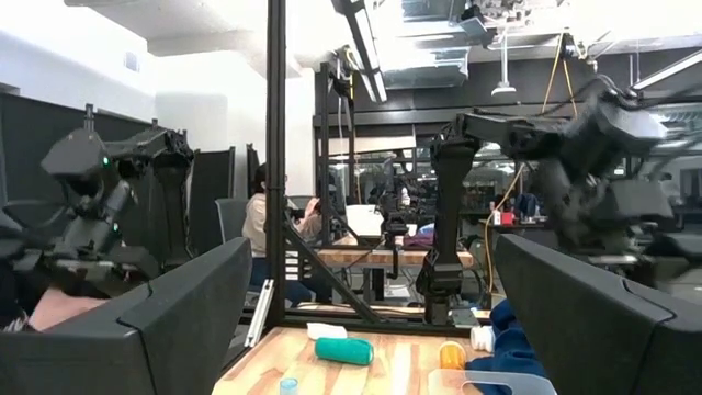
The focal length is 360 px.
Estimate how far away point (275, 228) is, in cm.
79.5
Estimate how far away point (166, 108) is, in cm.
363.2
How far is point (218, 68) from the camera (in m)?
3.561
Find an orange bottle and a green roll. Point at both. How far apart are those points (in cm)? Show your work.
Orange bottle: pixel (452, 351), depth: about 58.8 cm
Green roll: pixel (342, 350), depth: about 61.7 cm
Offset across the image: about 18.2 cm
Depth offset = 61.7 - 58.8 = 2.9 cm
Total distance = sqrt(offset across the image^2 + depth offset^2) = sqrt(18.2^2 + 2.9^2) = 18.4 cm
